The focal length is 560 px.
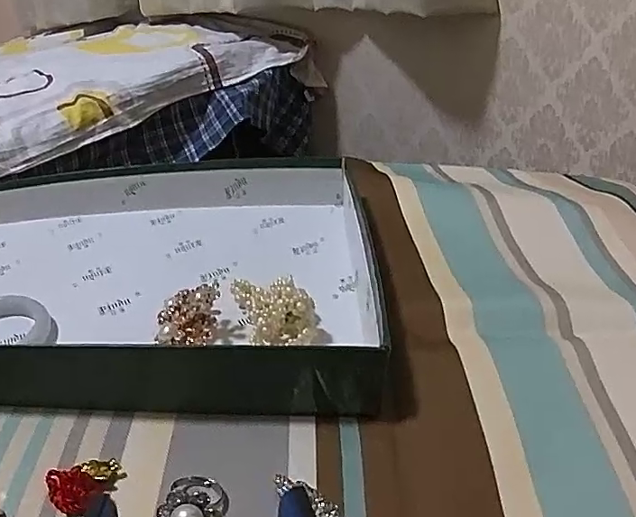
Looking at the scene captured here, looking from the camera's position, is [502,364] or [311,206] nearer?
[502,364]

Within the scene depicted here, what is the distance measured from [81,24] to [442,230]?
4.578 ft

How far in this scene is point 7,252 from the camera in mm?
342

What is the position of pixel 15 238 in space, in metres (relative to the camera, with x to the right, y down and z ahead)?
(-0.217, -0.022, 0.360)

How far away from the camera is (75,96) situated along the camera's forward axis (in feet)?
2.568

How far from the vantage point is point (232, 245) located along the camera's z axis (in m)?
0.340

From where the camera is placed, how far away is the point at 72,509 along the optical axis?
0.534 ft

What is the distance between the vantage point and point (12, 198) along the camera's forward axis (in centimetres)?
37.9

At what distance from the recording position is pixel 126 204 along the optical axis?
1.270 ft

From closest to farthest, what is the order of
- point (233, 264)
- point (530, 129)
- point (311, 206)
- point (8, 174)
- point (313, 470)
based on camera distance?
1. point (313, 470)
2. point (233, 264)
3. point (311, 206)
4. point (8, 174)
5. point (530, 129)

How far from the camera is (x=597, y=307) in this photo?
29.1 cm

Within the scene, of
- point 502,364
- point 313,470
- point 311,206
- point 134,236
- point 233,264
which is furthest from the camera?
point 311,206

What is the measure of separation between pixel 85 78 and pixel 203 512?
33.25 inches

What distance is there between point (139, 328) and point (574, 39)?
75.6 centimetres

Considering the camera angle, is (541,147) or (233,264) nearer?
(233,264)

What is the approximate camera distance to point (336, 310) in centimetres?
27.8

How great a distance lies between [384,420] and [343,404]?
0.061 ft

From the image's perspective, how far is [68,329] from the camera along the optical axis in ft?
0.862

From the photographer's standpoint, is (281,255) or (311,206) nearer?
(281,255)

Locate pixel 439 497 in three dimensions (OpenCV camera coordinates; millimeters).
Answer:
(46, 81, 179)

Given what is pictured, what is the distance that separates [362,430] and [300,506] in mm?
104

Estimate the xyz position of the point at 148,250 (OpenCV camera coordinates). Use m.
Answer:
(-0.106, -0.007, 0.336)

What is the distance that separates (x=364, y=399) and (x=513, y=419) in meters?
0.066
